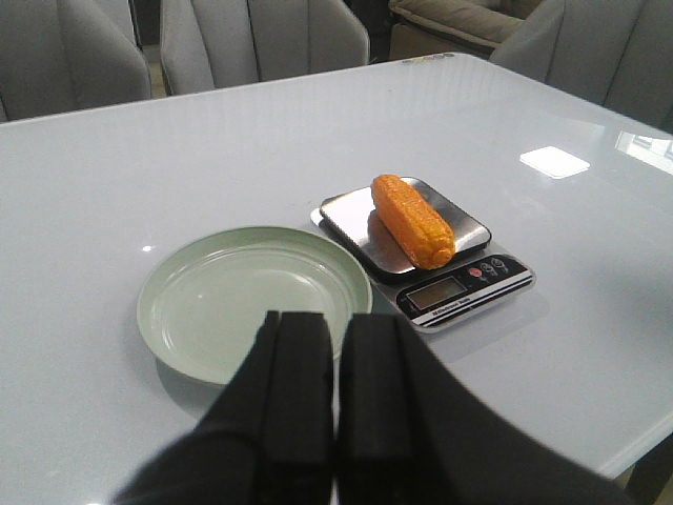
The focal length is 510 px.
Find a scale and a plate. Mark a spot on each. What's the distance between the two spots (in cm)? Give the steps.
Scale: pixel (482, 276), depth ≈ 48.4 cm
Plate: pixel (204, 302), depth ≈ 46.1 cm
Difference in the image plane ≈ 25.5 cm
Depth difference = 48.4 − 46.1 = 2.3 cm
Distance = √(difference in the image plane² + depth difference²) = √(25.5² + 2.3²) = 25.6 cm
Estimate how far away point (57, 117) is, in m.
0.786
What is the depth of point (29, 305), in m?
0.463
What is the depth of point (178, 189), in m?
0.632
